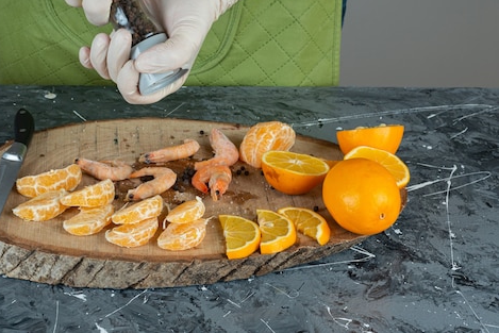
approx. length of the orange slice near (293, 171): 7 cm
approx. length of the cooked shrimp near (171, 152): 7 cm
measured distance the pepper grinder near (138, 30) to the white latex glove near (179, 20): 8 cm
